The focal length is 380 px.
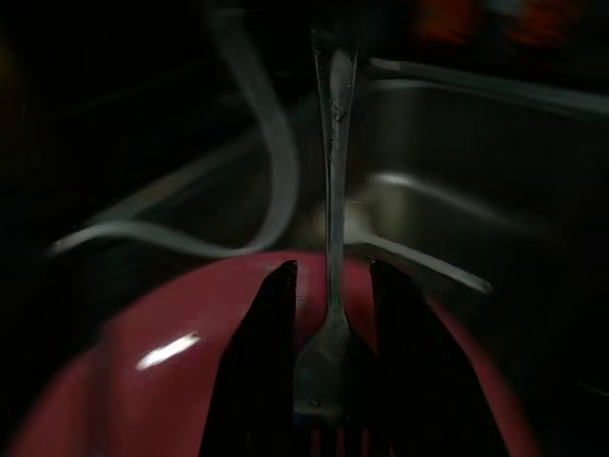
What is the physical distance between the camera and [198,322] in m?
0.20

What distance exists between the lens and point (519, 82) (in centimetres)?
51.8

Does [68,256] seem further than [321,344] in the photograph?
Yes

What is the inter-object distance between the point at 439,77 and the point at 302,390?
59.0 centimetres

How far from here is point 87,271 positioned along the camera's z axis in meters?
0.31

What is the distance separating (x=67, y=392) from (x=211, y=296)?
0.08m

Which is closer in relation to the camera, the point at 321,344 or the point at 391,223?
the point at 321,344

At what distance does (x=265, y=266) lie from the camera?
21.9cm

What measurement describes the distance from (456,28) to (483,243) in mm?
337

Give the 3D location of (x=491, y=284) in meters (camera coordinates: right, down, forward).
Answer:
(0.258, 0.072, 0.540)

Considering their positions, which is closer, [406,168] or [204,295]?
[204,295]

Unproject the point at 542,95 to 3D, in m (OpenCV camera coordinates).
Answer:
(0.308, -0.182, 0.500)

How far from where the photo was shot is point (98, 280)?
312mm

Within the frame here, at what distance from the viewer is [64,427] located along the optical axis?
0.17m

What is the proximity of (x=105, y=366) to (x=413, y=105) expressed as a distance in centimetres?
55.3

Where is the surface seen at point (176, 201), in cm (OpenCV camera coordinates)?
(-14.4, -3.5, 41.5)

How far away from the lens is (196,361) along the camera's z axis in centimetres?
19.8

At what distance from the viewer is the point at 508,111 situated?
52.2 cm

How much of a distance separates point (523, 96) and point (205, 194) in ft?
1.44

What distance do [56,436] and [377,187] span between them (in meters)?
0.57

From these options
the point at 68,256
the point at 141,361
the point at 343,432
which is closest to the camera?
the point at 343,432

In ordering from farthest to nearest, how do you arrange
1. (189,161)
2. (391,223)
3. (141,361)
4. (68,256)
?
1. (391,223)
2. (189,161)
3. (68,256)
4. (141,361)

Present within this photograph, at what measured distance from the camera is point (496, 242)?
0.57 metres
